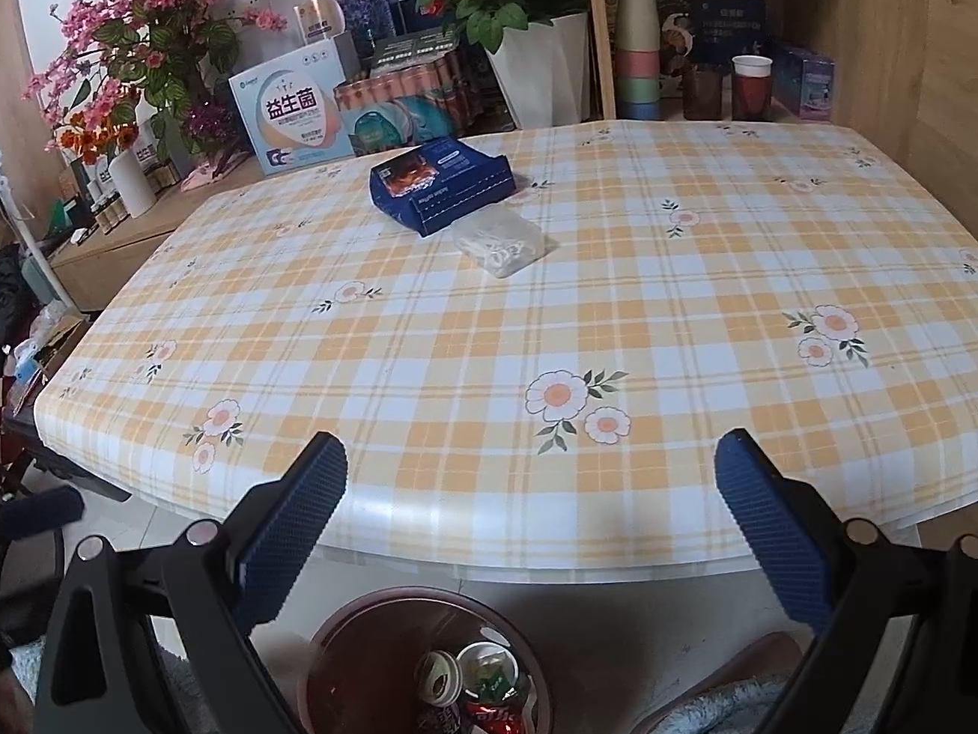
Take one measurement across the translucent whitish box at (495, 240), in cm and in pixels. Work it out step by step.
Physical size ≈ 6.7 cm
Edge pixels: (467, 256), (530, 222)
Size in pixels = √((530 - 467)² + (256 - 222)²) = 72 px
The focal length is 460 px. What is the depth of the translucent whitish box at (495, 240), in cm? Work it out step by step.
Distance = focal length · physical size / size in pixels = 460 · 6.7 / 72 = 42.8 cm
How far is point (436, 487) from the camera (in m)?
0.246
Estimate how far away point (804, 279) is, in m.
0.330
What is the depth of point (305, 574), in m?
0.649
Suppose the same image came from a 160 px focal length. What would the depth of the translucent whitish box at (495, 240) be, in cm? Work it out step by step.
Distance = focal length · physical size / size in pixels = 160 · 6.7 / 72 = 14.9 cm
